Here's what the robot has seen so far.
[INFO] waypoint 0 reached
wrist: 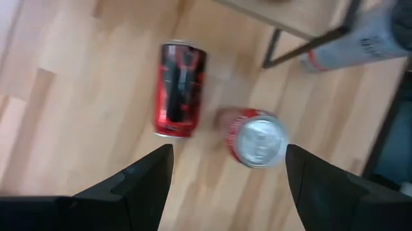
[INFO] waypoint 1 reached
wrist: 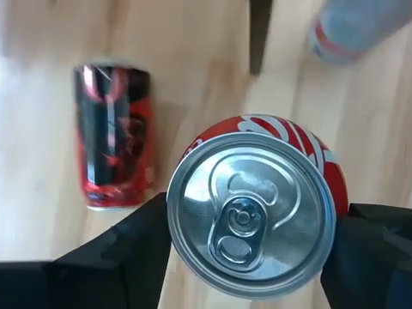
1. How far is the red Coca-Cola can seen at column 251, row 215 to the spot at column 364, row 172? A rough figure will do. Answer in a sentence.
Measured in 3D, the distance from the red Coca-Cola can seen at column 251, row 215 to the spot at column 364, row 172 is 21 cm.
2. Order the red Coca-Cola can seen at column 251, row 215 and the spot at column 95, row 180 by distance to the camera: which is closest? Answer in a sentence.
Looking at the red Coca-Cola can seen at column 251, row 215 and the spot at column 95, row 180, the camera sits closer to the red Coca-Cola can seen at column 251, row 215.
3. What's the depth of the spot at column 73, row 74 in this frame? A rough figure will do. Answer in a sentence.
The spot at column 73, row 74 is at a depth of 28 cm.
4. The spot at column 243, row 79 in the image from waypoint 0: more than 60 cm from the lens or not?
No.
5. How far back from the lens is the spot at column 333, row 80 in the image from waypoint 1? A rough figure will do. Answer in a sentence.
The estimated depth of the spot at column 333, row 80 in the image from waypoint 1 from the camera is 25 cm.
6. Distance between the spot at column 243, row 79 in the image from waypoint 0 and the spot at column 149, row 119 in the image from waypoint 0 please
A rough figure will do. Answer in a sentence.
Between the spot at column 243, row 79 in the image from waypoint 0 and the spot at column 149, row 119 in the image from waypoint 0, the distance is 16 cm.
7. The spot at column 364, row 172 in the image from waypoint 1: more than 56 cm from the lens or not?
No.
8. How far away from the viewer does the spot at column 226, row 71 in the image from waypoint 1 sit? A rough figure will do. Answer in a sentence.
By my estimate, the spot at column 226, row 71 in the image from waypoint 1 is 26 cm from the camera.
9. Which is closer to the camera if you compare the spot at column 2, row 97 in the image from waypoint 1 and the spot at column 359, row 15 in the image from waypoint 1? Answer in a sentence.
Between the spot at column 2, row 97 in the image from waypoint 1 and the spot at column 359, row 15 in the image from waypoint 1, the one that comes first in depth is the spot at column 359, row 15 in the image from waypoint 1.
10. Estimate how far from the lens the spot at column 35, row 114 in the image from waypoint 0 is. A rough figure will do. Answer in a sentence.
The camera sees the spot at column 35, row 114 in the image from waypoint 0 at a depth of 30 cm.
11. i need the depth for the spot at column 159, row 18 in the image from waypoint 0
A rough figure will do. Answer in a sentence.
By my estimate, the spot at column 159, row 18 in the image from waypoint 0 is 30 cm from the camera.
